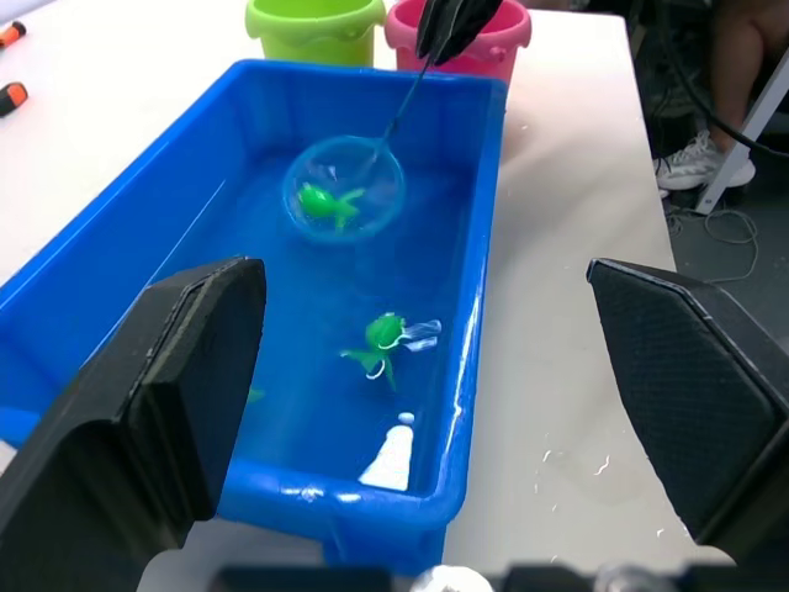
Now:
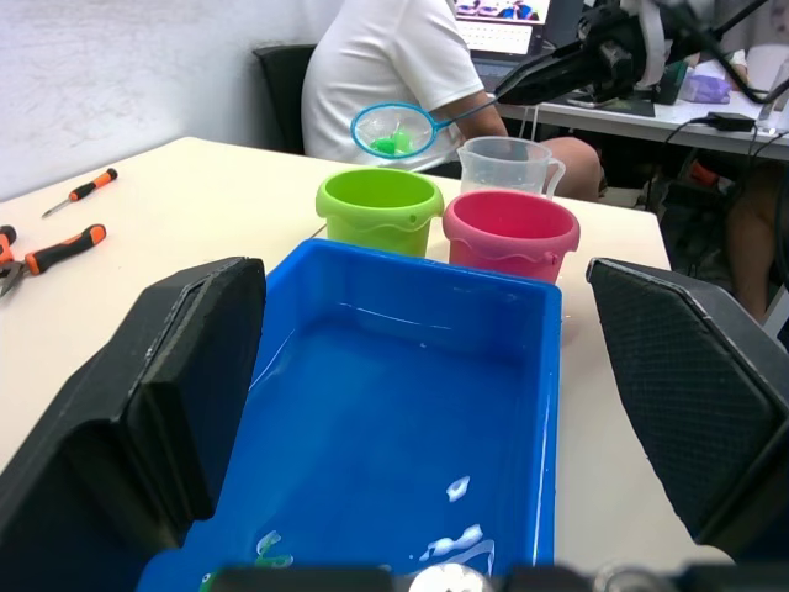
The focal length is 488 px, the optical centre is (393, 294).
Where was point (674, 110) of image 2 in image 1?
out of view
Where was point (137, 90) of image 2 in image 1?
out of view
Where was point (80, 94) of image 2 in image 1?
out of view
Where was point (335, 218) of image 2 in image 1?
[269, 38]
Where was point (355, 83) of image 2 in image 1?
out of view
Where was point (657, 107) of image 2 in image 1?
out of view
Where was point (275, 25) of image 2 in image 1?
out of view
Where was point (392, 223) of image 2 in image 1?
[328, 36]
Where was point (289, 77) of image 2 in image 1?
out of view
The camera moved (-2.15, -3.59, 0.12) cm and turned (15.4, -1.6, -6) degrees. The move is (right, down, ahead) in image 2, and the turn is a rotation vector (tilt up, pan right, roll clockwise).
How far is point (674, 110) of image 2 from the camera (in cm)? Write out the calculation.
In image 1: out of view, so can't triangulate
Depth ≈ 120.6 cm
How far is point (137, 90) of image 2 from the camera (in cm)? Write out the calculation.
In image 1: out of view, so can't triangulate
Depth ≈ 77.0 cm
